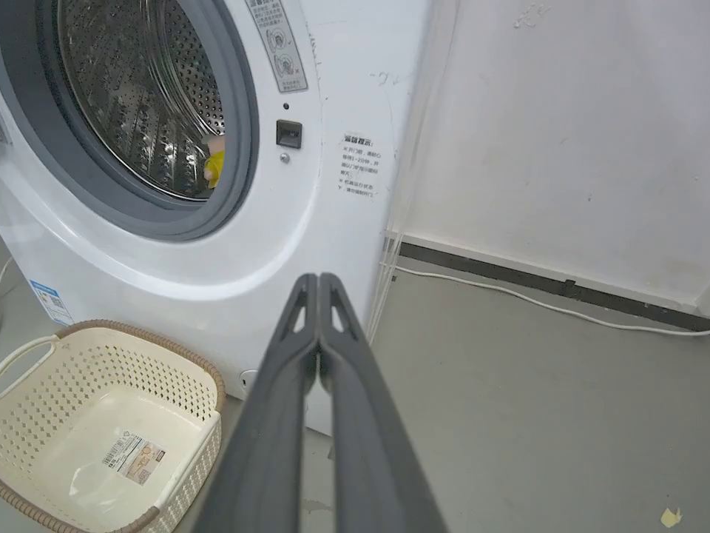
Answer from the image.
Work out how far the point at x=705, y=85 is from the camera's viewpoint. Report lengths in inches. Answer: 24.5 inches
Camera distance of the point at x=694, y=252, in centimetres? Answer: 77.9 centimetres
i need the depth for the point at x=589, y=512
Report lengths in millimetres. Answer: 564 millimetres
